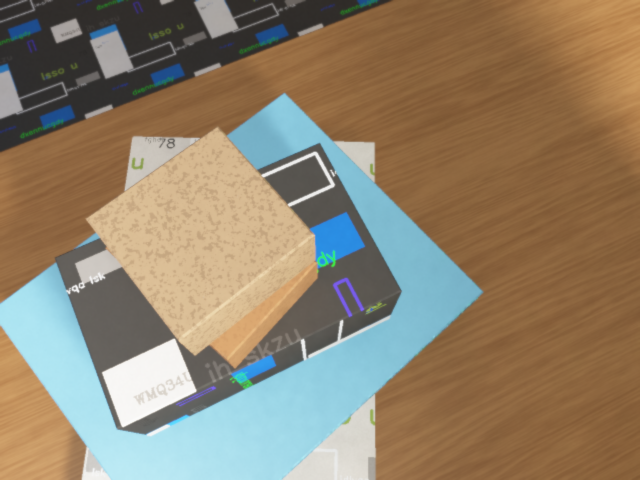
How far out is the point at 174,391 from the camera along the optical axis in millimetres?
269

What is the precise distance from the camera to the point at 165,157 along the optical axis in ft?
1.318

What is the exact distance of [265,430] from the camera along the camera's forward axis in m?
0.319

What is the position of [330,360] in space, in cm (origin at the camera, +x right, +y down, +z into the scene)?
(0.6, 6.4, 33.1)

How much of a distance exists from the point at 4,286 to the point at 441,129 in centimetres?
30.1

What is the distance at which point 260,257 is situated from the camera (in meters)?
0.231

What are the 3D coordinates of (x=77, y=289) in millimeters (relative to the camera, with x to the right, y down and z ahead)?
(-111, 23, 285)

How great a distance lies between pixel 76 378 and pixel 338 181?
0.172 meters

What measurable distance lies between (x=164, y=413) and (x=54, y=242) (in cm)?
17.1

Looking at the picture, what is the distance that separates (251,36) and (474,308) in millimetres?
1284

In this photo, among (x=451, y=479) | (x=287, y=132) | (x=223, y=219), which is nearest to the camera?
(x=223, y=219)

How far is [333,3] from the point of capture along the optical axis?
5.098 ft

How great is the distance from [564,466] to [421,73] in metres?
0.270

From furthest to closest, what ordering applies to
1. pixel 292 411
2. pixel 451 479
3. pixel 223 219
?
pixel 451 479, pixel 292 411, pixel 223 219

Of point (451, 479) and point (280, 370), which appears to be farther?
point (451, 479)

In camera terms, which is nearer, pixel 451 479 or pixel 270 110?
pixel 451 479

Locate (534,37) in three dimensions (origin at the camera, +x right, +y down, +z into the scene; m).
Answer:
(0.156, -0.147, 0.452)

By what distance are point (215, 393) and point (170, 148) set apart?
177 mm

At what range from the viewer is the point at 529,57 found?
44.6cm

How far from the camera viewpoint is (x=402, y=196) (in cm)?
40.9

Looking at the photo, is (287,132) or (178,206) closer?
(178,206)

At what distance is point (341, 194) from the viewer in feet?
0.987

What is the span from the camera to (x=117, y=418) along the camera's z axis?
0.265 m
